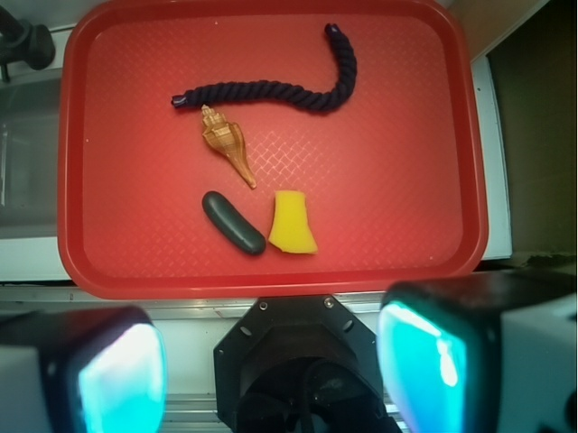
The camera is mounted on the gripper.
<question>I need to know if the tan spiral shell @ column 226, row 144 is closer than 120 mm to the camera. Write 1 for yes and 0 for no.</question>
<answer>0</answer>
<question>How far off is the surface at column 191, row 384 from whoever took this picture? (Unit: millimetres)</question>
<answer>282</answer>
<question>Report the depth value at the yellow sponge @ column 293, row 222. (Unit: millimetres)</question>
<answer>273</answer>
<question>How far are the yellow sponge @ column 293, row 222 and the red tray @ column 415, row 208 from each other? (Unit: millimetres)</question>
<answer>123</answer>
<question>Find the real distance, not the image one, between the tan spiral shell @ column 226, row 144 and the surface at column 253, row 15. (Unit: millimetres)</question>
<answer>145</answer>
